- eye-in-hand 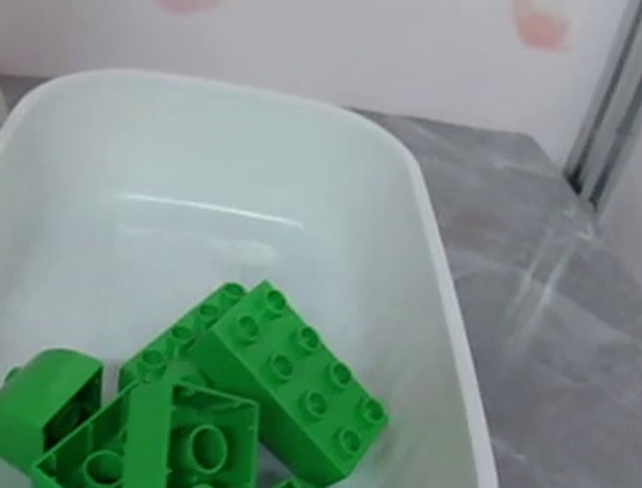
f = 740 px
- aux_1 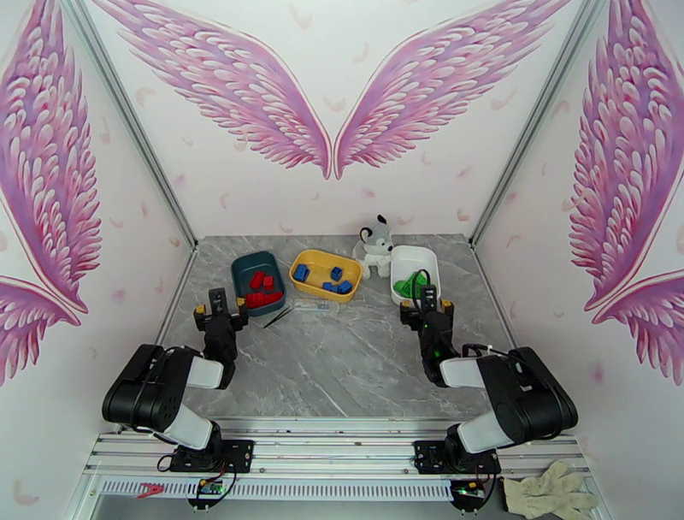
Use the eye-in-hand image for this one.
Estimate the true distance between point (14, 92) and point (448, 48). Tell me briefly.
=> Approximately 11.0 in.
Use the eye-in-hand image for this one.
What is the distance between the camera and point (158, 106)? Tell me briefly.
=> Roughly 12.7 in.
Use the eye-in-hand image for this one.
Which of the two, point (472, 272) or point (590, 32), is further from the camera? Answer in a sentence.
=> I'd go with point (590, 32).
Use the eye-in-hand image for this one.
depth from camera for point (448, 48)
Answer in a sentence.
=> The camera is 19.0 in from point (448, 48).
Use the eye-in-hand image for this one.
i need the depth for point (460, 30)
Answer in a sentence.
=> I'd say 18.8 in.
